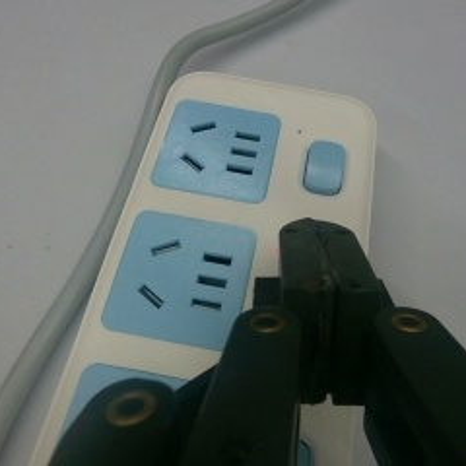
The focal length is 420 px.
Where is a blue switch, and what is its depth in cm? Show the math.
Pixel: (325, 152)
Opposite edges: (305, 165), (342, 170)
Apparent span = √((342 - 305)² + (170 - 165)²) = 37 px
Real span ≈ 1.1 cm
Depth = focal length × real span / apparent span = 420 × 1.1 / 37 = 12.5 cm
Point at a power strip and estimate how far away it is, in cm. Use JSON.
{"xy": [259, 156], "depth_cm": 12.7}
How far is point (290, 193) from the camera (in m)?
0.12
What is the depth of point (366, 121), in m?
0.14
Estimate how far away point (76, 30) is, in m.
0.19
